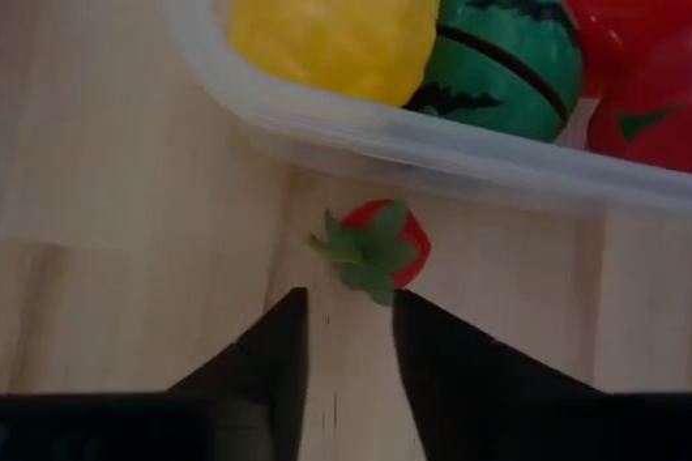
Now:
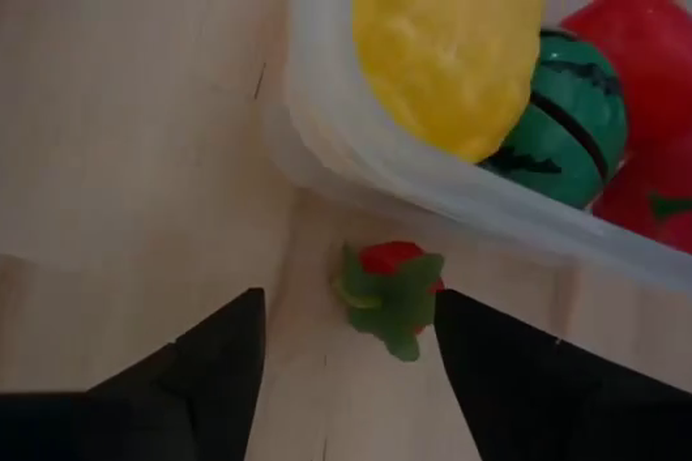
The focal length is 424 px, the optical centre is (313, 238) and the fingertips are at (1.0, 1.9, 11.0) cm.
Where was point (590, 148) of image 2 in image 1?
[527, 75]
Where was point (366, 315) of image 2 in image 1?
[354, 273]
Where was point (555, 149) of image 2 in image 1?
[491, 83]
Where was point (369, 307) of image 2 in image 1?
[348, 261]
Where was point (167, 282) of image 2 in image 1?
[183, 260]
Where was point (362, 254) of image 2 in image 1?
[346, 217]
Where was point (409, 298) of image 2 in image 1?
[382, 248]
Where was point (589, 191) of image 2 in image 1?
[547, 122]
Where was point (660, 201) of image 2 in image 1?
[626, 119]
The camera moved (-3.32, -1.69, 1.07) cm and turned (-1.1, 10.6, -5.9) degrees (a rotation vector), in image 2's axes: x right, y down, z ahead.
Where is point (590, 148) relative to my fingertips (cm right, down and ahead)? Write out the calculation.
Same point in image 1: (527, 75)
Lens distortion: small
Without the rotation = (527, 75) rotated by (1.1, -10.6, 5.9) degrees = (452, 96)
Disparity in x = 452 − 590 = -138 px
Pixels from centre = 452 − 313 = 139 px
Depth = (focal length × move right − pixels from centre × move ahead) / disparity = (424 × (-3.32) − 139 × 1.07) / (-138) = (-1407.68 − 148.73) / (-138) = -1556.41 / (-138) = 11.3 cm
Right of the camera = (x − centre x) × depth / focal length = (590 − 313) × 11.3 / 424 = 7.4 cm
Down from the camera = (y − centre y) × depth / focal length = (148 − 238) × 11.3 / 424 = -2.4 cm
Offset = (right, down, depth) − fingertips = (7.4, -2.4, 11.3) − (1.0, 1.9, 11.0) = (6.4, -4.3, 0.3) cm
Is that point where the fingertips would close? no
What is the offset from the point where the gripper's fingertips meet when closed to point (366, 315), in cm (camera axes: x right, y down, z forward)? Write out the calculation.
Same point in image 1: (354, 273)
Lens distortion: small
Without the rotation = (354, 273) rotated by (1.1, -10.6, 5.9) degrees = (272, 265)
Disparity in x = 272 − 366 = -94 px
Pixels from centre = 272 − 313 = -41 px
Depth = (focal length × move right − pixels from centre × move ahead) / disparity = (424 × (-3.32) − (-41) × 1.07) / (-94) = (-1407.68 − (-43.87)) / (-94) = -1363.81 / (-94) = 14.5 cm
Right of the camera = (x − centre x) × depth / focal length = (366 − 313) × 14.5 / 424 = 1.8 cm
Down from the camera = (y − centre y) × depth / focal length = (315 − 238) × 14.5 / 424 = 2.6 cm
Offset = (right, down, depth) − fingertips = (1.8, 2.6, 14.5) − (1.0, 1.9, 11.0) = (0.8, 0.7, 3.5) cm
Is that point where the fingertips would close? no
